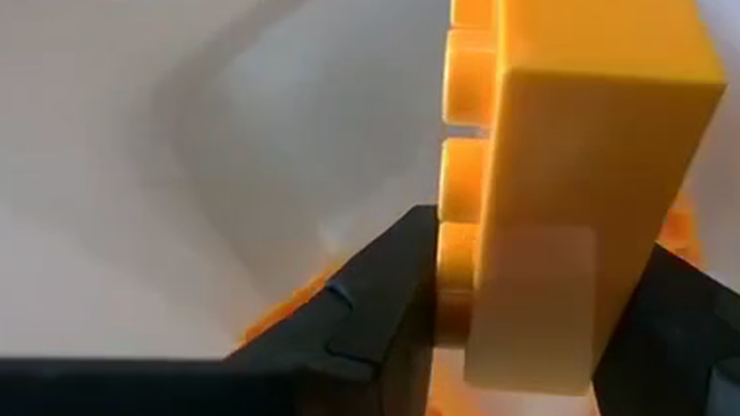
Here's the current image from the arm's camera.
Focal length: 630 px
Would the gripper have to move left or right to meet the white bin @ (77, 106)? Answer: Left
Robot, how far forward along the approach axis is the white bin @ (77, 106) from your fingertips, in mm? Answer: 40 mm
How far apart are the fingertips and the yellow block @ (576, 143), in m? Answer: 0.050 m
